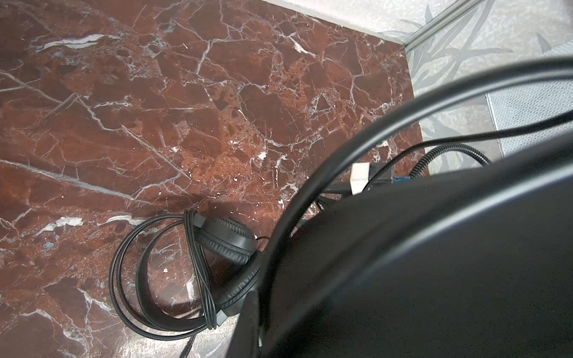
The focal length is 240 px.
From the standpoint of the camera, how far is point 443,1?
721 millimetres

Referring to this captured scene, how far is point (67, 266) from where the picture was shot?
32.2 centimetres

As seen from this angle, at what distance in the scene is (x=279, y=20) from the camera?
58.3 cm

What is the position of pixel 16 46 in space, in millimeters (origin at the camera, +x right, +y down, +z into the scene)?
(-417, -191, 326)

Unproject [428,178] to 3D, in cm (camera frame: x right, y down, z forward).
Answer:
(3.8, 0.0, 6.7)

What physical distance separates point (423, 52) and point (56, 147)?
3.375ft

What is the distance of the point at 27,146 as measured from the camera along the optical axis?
0.32 meters

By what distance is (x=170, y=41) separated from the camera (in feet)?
1.45

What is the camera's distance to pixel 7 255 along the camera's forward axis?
0.961 feet

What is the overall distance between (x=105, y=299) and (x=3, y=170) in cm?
22.3

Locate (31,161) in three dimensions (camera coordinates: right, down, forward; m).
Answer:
(-0.374, -0.024, 0.317)

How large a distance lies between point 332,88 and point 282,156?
24.4 centimetres

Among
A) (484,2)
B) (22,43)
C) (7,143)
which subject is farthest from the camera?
(484,2)

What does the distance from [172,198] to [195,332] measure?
20.1 cm

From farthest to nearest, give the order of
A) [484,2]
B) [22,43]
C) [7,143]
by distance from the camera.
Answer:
[484,2] → [22,43] → [7,143]

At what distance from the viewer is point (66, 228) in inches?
12.90

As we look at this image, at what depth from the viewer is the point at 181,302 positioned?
1.274 feet

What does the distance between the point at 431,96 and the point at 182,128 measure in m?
0.44

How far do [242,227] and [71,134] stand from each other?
303 mm

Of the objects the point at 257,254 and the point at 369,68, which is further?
the point at 369,68

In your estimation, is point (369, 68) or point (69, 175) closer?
point (69, 175)

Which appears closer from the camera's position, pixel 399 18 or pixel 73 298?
pixel 73 298

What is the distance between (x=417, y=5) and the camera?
0.72 meters
